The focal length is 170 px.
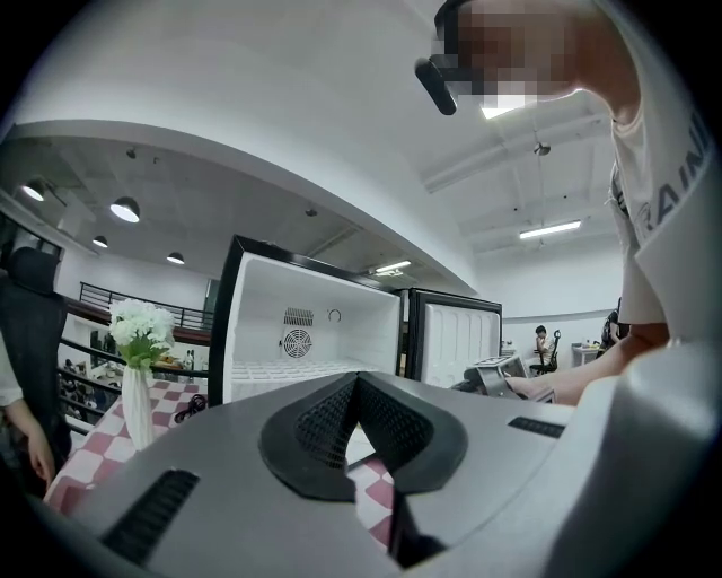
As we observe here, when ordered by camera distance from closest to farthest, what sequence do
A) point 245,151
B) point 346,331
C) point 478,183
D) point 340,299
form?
point 340,299, point 346,331, point 245,151, point 478,183

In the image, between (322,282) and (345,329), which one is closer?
(322,282)

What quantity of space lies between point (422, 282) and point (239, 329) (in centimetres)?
523.8

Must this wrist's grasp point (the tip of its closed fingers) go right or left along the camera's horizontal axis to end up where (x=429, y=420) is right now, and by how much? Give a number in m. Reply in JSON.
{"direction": "right", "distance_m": 0.020}

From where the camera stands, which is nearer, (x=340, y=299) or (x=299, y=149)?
(x=340, y=299)

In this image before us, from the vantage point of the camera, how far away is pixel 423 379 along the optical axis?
0.38m

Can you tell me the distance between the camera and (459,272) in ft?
10.22

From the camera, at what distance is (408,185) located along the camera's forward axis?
7.277 ft

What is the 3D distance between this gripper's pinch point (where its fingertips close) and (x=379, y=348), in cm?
36.6

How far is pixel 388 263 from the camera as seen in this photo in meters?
4.91

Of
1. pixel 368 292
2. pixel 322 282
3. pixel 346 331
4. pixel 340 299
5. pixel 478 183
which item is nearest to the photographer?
pixel 322 282

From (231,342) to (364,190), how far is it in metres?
1.79

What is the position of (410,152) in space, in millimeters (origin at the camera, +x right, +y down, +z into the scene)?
(784, -2053, 2092)

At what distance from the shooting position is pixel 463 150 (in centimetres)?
182.6

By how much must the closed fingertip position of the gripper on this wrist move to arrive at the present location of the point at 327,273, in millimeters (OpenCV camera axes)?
(-64, -83, 202)

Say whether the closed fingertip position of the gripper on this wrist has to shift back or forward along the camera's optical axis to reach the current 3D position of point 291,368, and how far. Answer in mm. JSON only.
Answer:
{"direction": "forward", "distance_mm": 223}

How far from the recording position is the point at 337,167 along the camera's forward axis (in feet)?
4.59

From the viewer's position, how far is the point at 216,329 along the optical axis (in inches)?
7.27

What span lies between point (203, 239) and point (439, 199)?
5.36 m

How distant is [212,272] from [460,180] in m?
6.06

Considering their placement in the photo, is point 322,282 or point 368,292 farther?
point 368,292

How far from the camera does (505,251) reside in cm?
343.6

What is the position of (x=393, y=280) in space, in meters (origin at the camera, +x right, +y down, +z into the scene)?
(1.190, -0.303, 5.653)

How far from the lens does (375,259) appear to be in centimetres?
471.6

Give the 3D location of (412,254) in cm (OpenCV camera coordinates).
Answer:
(77.2, -49.6, 232.3)

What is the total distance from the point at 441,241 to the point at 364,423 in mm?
3107

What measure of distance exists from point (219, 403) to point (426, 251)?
2512mm
